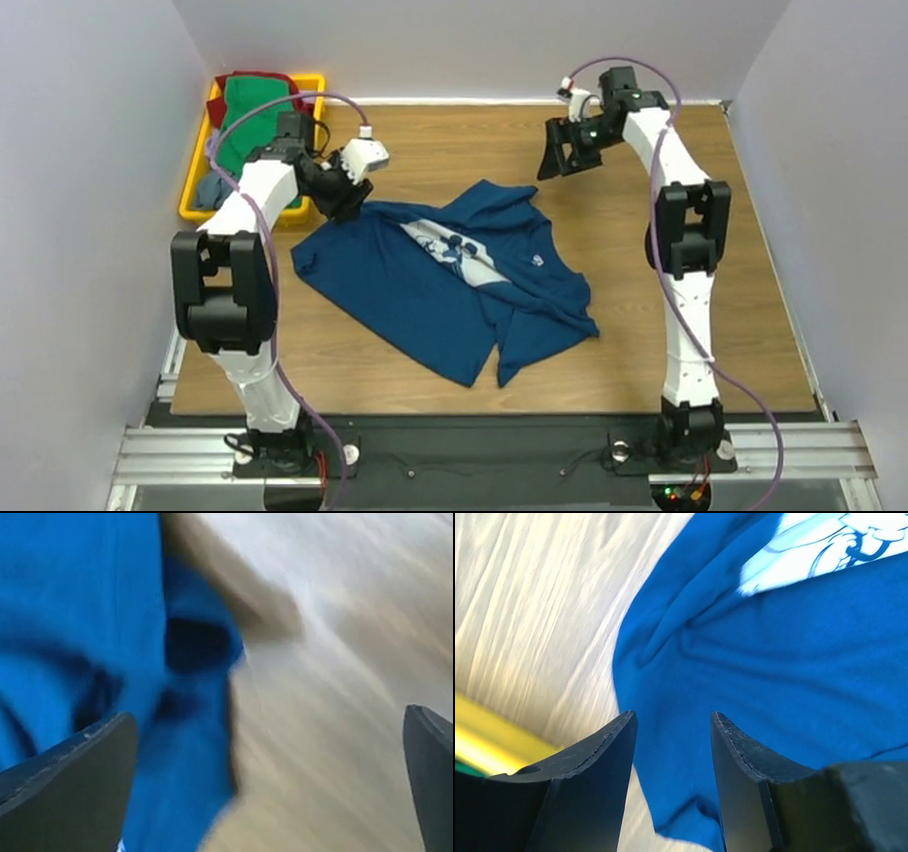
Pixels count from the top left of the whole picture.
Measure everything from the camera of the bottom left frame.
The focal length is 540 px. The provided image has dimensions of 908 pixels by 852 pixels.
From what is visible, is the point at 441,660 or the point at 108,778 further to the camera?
the point at 441,660

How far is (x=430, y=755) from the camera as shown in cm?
12.1

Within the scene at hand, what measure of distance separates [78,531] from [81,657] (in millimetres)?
54

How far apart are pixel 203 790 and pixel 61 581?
111mm

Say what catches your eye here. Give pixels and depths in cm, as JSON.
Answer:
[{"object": "shirt", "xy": [26, 564], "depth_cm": 25.2}]

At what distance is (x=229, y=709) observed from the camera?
0.232 metres

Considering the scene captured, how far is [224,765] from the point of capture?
0.785 ft

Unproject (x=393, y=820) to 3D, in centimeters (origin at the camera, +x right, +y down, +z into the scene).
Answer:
(6.3, 5.2, 20.3)

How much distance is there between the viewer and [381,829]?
20.7 centimetres

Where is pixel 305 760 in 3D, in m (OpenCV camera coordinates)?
(0.032, 0.031, 0.218)

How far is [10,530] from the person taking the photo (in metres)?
0.257

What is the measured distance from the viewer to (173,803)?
0.847ft

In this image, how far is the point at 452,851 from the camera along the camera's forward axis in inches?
4.20

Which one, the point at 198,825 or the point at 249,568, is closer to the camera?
the point at 249,568

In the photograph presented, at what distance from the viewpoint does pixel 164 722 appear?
9.49 inches

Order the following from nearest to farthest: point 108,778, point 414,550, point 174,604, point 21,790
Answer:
point 21,790, point 108,778, point 414,550, point 174,604

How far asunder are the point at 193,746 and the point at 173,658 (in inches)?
1.96

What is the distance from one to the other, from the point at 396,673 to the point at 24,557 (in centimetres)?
17.4
